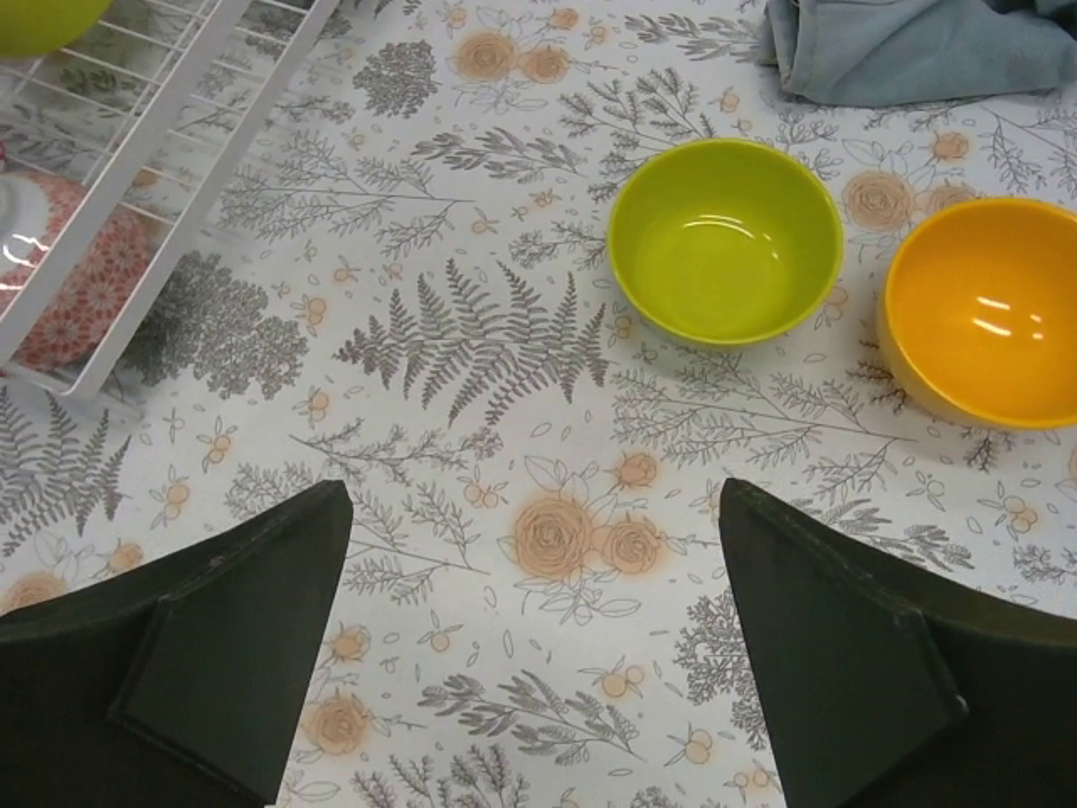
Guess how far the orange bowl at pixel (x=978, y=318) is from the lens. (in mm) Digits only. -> 336
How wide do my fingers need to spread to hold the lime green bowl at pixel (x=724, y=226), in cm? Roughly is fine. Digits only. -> 11
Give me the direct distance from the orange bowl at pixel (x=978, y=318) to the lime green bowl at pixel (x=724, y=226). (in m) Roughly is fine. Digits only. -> 0.14
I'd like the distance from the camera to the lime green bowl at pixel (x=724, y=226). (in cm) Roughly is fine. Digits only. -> 37
